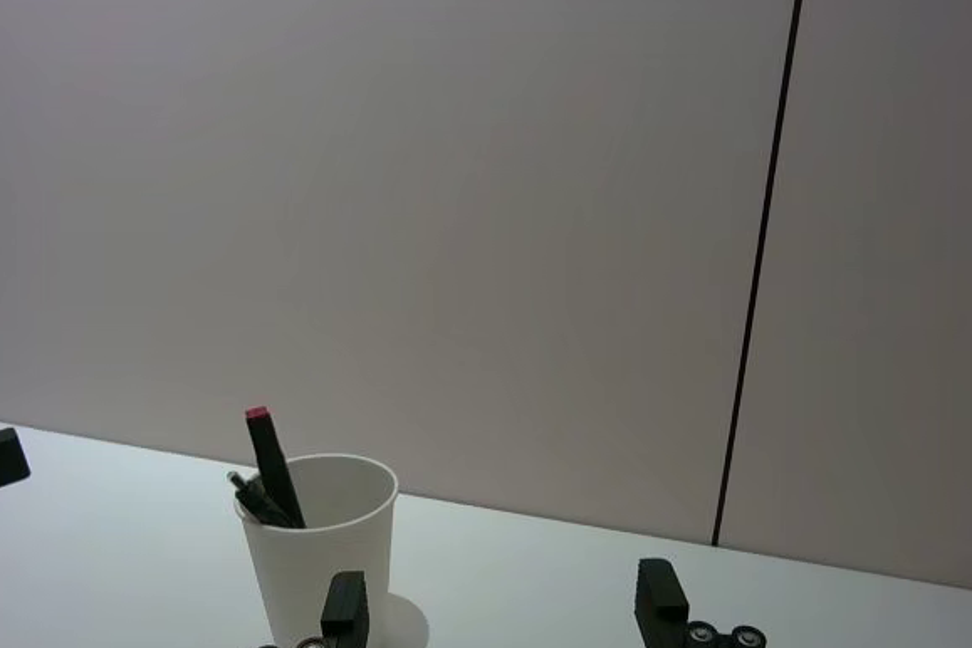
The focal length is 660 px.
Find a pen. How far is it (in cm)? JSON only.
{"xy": [272, 462], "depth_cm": 37.5}
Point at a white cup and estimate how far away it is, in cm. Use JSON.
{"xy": [346, 492], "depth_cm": 40.4}
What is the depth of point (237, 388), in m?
0.606
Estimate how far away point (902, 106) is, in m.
0.386
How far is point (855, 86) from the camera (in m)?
0.390
